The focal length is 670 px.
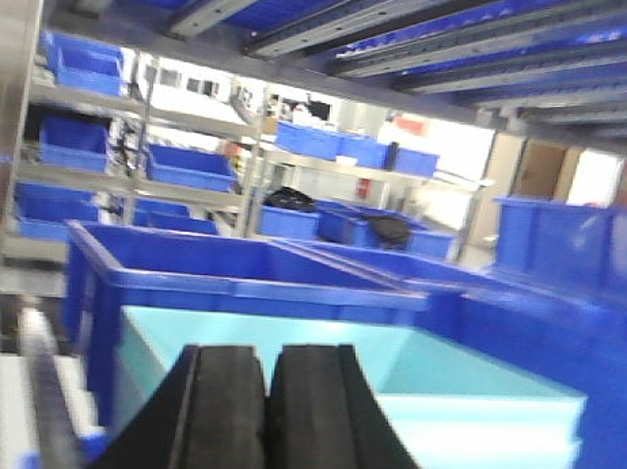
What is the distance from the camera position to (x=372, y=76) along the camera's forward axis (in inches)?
50.32

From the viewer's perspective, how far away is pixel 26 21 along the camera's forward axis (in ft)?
1.061

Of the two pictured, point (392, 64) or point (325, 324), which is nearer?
point (325, 324)

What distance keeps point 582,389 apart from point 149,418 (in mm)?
791

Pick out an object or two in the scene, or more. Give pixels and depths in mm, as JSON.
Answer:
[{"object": "cyan bin", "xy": [434, 431], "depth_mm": 488}]

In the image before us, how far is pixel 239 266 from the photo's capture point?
3.446 ft

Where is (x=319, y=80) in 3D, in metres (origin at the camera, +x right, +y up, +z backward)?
(0.011, 0.287, -1.246)

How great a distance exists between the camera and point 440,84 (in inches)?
49.59

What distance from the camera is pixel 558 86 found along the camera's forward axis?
1.166 m

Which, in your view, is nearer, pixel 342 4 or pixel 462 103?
pixel 342 4

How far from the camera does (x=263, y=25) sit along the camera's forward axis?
1.081 meters

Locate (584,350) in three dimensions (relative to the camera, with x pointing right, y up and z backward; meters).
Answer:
(0.303, -0.130, -0.805)

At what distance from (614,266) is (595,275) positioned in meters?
0.034

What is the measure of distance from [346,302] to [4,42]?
0.474 meters

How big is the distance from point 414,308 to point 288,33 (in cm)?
47.8

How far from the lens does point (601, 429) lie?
774mm

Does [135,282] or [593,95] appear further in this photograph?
[593,95]

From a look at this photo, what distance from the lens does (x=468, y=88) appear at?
4.319ft
